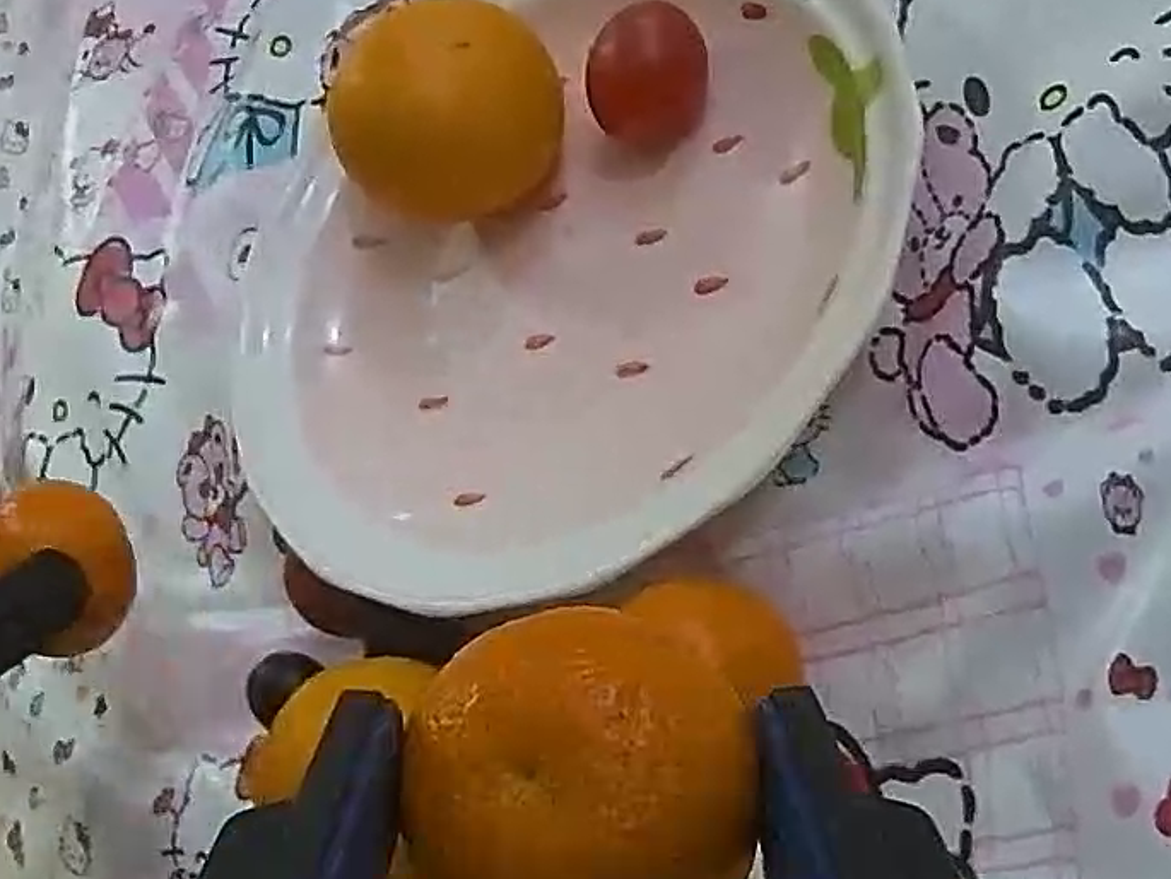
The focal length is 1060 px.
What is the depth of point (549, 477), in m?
0.25
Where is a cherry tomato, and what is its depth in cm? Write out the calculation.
Pixel: (641, 74)
Edge pixels: (585, 76), (706, 76)
Apparent size = 706 - 585 = 121 px
Physical size ≈ 3.1 cm
Depth = focal length · physical size / apparent size = 1060 · 3.1 / 121 = 27.2 cm
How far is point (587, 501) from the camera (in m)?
0.24
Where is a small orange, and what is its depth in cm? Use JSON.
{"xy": [576, 761], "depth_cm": 10.7}
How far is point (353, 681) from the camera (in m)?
0.22
